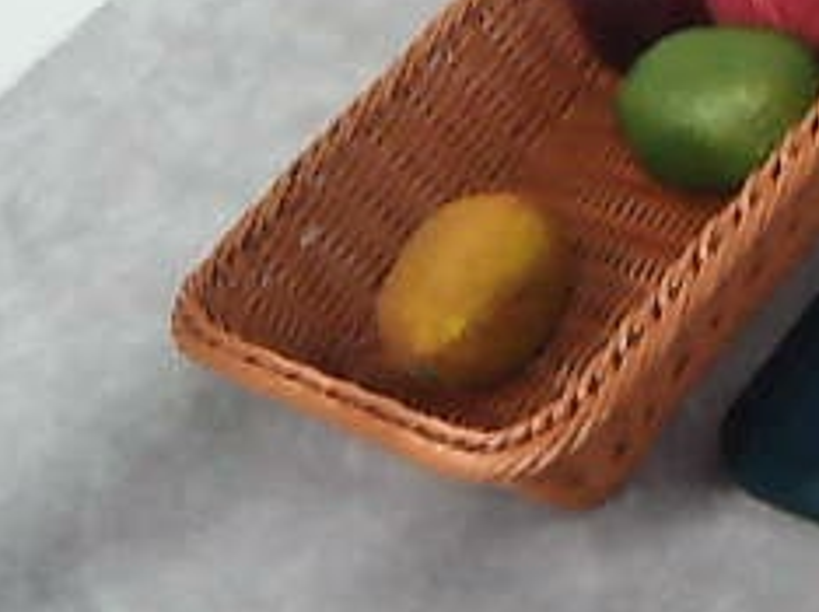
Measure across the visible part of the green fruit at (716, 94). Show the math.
Actual size ≈ 6.2 cm
Endpoints: (644, 167), (780, 31)
Size in pixels = sqrt((780 - 644)^2 + (167 - 31)^2) = 192 px
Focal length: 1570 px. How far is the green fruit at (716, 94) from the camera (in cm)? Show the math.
Depth = focal length * actual size / size in pixels = 1570 * 6.2 / 192 = 50.7 cm
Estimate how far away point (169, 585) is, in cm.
55.3
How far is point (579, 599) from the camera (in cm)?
48.1
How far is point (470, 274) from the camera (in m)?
0.505
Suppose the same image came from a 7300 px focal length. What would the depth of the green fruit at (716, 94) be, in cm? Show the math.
Depth = focal length * actual size / size in pixels = 7300 * 6.2 / 192 = 235.7 cm
